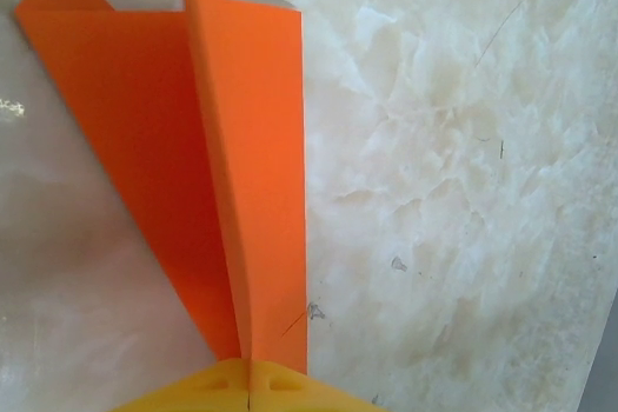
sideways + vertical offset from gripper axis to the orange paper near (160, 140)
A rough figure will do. Go 2 cm to the left and 4 cm up.
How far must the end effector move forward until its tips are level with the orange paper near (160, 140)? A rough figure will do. That'd be 5 cm.
